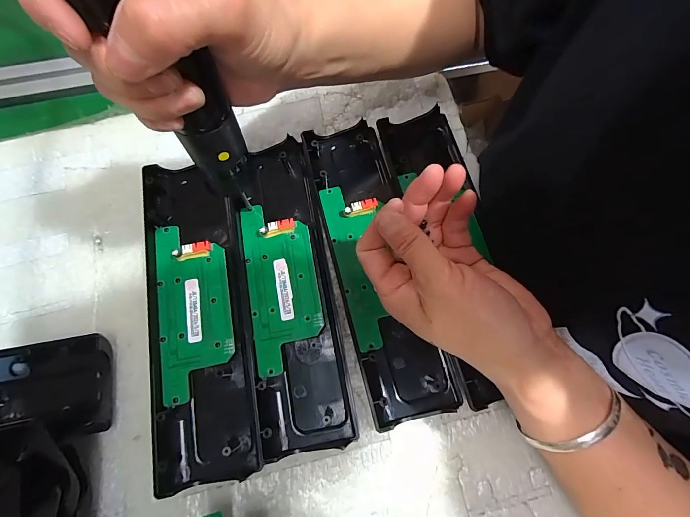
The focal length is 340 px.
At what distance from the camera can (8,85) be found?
0.338 meters

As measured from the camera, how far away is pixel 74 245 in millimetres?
289

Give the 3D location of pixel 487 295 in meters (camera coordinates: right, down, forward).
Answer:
(0.072, 0.019, 0.173)

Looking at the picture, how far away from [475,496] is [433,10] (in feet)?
1.123

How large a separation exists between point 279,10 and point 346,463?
27.9 centimetres

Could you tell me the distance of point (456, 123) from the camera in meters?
0.331

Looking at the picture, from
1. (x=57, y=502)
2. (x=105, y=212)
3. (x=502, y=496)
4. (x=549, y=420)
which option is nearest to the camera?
(x=549, y=420)

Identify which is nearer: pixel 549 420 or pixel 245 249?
pixel 549 420

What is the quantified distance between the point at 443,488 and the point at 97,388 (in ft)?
0.868

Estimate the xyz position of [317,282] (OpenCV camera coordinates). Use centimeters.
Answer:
(-2.2, 1.9, 27.1)

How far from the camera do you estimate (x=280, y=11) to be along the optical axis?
162 mm

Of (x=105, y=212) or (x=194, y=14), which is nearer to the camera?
(x=194, y=14)

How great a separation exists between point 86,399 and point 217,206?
175mm

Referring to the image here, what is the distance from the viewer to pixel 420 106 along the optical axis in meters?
0.335

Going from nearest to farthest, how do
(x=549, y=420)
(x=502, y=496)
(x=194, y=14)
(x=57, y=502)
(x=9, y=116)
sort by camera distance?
(x=194, y=14) < (x=549, y=420) < (x=57, y=502) < (x=502, y=496) < (x=9, y=116)

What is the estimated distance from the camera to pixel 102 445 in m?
0.248

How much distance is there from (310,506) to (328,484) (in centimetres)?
1.9

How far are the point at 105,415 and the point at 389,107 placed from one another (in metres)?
0.355

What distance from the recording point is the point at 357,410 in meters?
0.252

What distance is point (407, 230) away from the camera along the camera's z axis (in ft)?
0.626

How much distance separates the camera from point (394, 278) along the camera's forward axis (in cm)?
20.3

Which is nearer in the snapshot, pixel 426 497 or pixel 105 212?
pixel 426 497

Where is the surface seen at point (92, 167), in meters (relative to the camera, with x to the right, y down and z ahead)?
(-0.228, -0.082, 0.307)
